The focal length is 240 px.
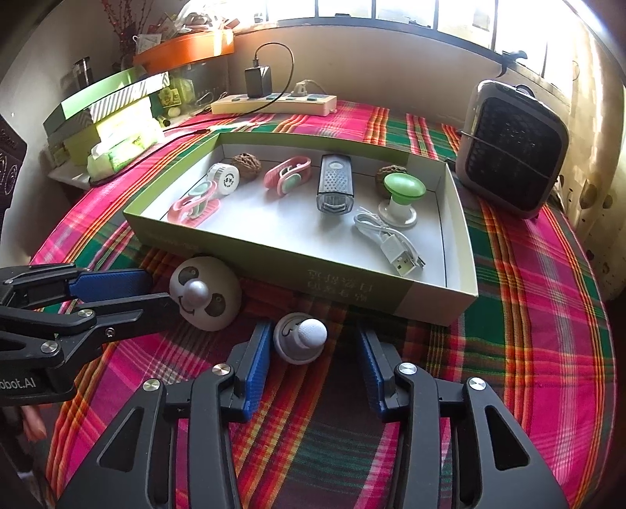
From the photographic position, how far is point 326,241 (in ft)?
0.548

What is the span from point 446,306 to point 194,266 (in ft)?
0.454

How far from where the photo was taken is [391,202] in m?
0.175

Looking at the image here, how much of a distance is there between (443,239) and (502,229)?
0.291ft

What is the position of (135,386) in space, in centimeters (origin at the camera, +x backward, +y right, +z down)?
(-10.0, -10.4, 7.3)

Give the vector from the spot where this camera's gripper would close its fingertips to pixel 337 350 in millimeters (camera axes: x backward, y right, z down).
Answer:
(9, 13, 9)

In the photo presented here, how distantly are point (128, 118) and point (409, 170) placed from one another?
1.714 feet

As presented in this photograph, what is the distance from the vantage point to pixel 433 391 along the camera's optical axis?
63 millimetres

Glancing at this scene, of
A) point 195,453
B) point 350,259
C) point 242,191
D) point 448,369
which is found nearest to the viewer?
point 195,453

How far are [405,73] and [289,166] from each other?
44.0 cm

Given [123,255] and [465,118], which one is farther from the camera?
[465,118]

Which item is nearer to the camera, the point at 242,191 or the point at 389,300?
the point at 389,300

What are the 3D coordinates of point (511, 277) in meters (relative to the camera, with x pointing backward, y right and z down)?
(-0.145, 0.163, 0.012)

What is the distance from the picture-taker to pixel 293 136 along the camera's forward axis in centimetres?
21.2

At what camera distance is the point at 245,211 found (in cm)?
18.9

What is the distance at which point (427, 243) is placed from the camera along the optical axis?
0.543 feet

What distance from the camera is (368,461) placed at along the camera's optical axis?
0.270 ft

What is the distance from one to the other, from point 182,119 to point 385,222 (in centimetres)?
52.5

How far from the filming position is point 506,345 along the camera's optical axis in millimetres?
112

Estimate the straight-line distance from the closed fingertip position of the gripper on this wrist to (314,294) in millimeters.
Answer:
20

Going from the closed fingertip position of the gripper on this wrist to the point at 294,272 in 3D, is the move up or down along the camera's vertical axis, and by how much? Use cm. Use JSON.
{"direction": "up", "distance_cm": 3.1}

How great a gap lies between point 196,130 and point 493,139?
408 mm

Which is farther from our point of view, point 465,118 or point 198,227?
point 465,118

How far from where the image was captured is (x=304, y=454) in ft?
0.282

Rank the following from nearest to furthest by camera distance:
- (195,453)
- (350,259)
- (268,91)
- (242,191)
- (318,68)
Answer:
(195,453) < (350,259) < (242,191) < (268,91) < (318,68)

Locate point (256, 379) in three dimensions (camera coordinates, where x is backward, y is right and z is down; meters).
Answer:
(-0.081, -0.020, 0.044)

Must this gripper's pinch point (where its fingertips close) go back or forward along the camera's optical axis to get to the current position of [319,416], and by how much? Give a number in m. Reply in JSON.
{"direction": "back", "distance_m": 0.030}
